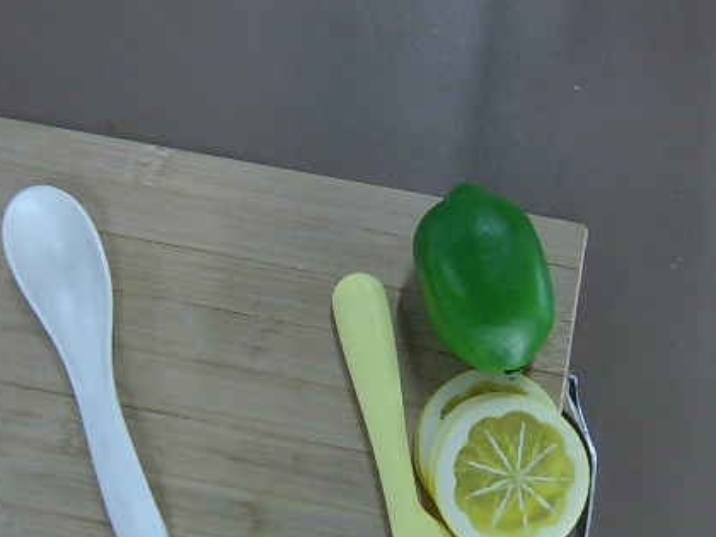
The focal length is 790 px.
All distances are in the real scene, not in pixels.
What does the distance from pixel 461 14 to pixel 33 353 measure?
0.239m

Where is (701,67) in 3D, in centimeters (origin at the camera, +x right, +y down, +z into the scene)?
(15.8, -9.3, 35.5)

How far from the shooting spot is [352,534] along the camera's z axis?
30.4cm

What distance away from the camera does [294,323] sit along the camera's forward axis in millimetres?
326

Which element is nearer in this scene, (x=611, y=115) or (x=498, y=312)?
(x=498, y=312)

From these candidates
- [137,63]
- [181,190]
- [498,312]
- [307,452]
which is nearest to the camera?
[498,312]

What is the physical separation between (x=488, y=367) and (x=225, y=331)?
0.361 feet

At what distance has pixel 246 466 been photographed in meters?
0.313

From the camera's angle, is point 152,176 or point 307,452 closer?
point 307,452

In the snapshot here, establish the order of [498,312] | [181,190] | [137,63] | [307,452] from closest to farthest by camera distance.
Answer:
[498,312] < [307,452] < [181,190] < [137,63]

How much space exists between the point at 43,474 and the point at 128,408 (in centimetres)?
4.1

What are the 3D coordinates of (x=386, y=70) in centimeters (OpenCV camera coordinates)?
(1.3, -9.0, 36.1)

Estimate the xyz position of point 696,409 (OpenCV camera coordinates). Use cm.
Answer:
(14.2, 5.9, 32.0)

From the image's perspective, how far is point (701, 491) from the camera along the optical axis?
31.3 centimetres

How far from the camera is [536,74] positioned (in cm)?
35.8

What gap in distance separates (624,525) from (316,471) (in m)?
0.127

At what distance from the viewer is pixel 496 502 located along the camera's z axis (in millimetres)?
287

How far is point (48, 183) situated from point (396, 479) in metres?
0.192

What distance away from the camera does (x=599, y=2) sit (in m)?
0.365

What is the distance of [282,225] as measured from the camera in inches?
13.22

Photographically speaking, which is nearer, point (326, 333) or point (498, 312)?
point (498, 312)

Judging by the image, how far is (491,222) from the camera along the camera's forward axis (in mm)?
287

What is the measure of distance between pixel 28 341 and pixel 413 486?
167 mm
